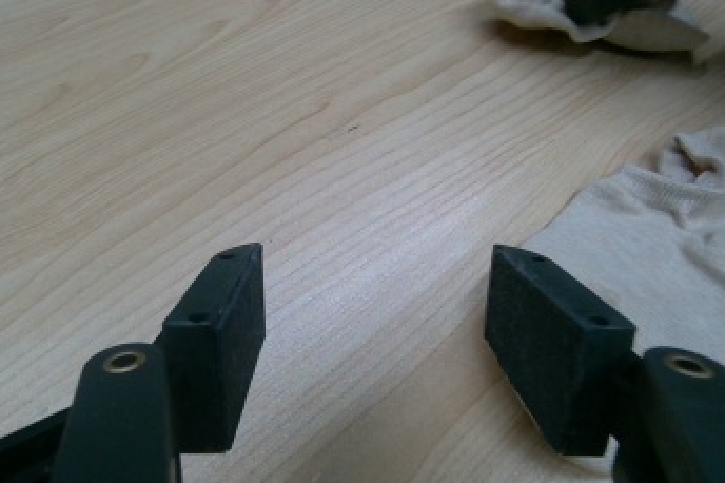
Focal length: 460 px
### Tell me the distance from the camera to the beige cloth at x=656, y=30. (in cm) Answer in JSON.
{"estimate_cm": 22.9}

